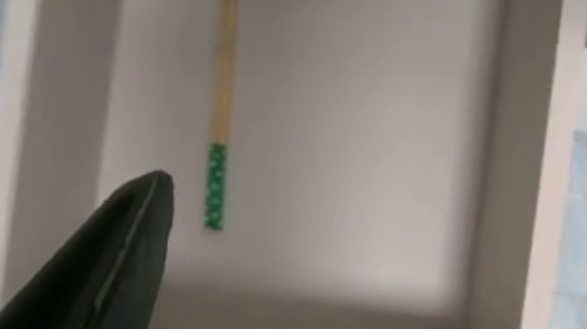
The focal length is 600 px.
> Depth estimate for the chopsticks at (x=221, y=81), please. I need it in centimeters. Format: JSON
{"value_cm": 50.0}
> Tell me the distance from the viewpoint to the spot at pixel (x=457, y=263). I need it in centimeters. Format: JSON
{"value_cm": 48.7}
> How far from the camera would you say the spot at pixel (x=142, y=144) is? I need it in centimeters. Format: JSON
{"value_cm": 50.3}
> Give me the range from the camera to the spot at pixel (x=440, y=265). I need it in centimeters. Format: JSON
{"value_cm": 48.9}
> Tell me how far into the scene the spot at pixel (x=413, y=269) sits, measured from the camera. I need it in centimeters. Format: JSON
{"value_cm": 49.1}
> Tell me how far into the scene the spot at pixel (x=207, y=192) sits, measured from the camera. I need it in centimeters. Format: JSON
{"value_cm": 50.2}
